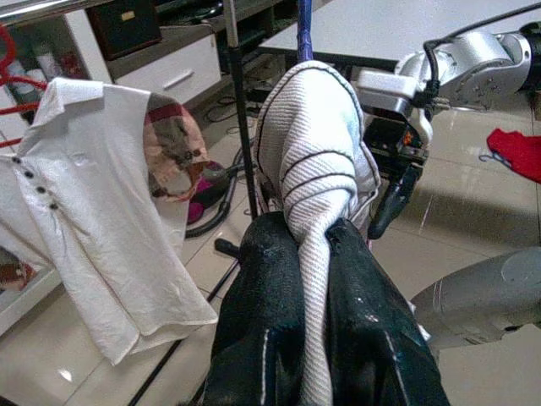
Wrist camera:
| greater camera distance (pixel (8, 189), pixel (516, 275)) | pixel (8, 189) |
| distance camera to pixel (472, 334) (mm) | 461 |
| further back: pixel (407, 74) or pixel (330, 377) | pixel (407, 74) |
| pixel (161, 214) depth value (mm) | 616 |
